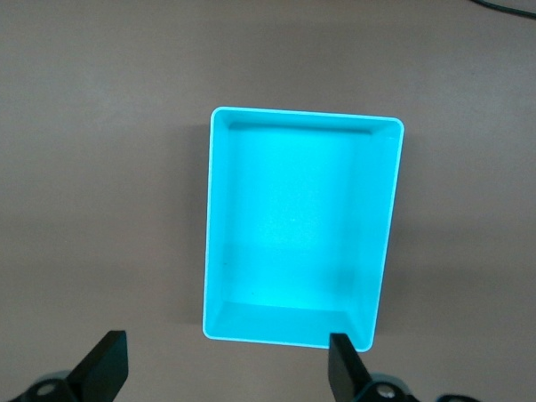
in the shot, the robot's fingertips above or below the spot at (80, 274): below
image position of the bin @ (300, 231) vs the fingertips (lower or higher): higher
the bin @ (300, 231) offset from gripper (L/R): right 90 millimetres
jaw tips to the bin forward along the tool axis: 391 millimetres
